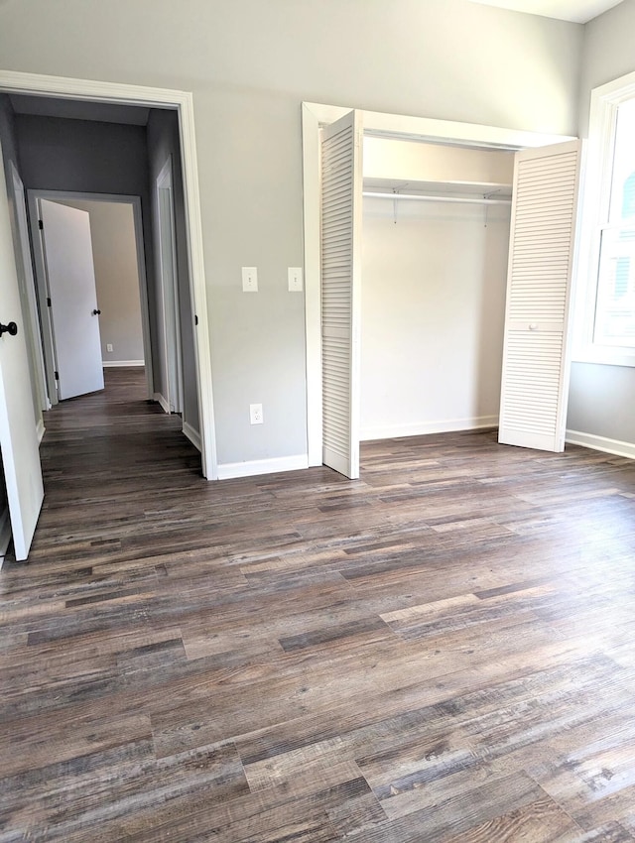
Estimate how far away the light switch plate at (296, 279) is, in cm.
330.3
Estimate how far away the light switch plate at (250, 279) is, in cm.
320.3
